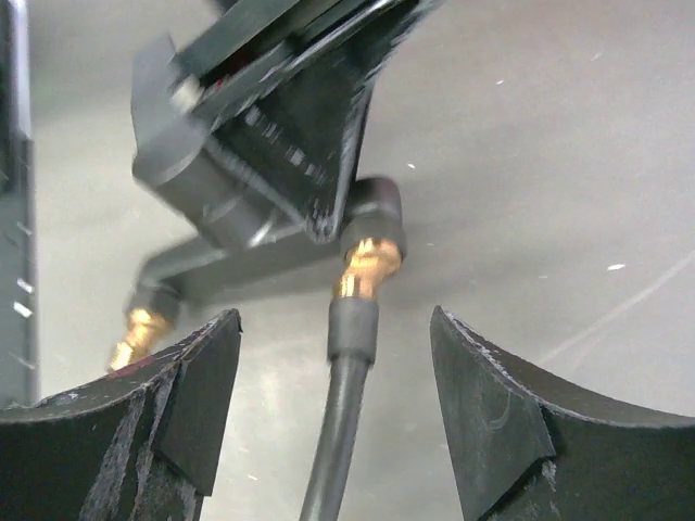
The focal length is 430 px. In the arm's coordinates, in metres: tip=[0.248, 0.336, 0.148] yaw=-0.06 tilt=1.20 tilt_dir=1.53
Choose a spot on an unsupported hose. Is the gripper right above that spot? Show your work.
Unsupported hose: at (342, 413)
Where the gripper would land: (339, 331)
Gap right in the picture ~ 0.002 m
Gap up in the picture ~ -0.030 m
Picture right, in the arm's axes = (cos(yaw), sin(yaw)) = (cos(-0.06), sin(-0.06)) = (0.998, -0.060)
Picture up, in the arm's axes = (-sin(yaw), cos(yaw)) = (0.060, 0.998)
Move = gap right * picture right + gap up * picture up = 0.002 * (0.998, -0.060) + (-0.030) * (0.060, 0.998) = (0.000, -0.030) m
New position = tip + move = (0.248, 0.336) + (0.000, -0.030) = (0.248, 0.306) m
Length of the move = sqrt(0.000**2 + (-0.030)**2) = 0.030 m
Lined up (within 0.02 m)? 0.030 >= 0.02, so no
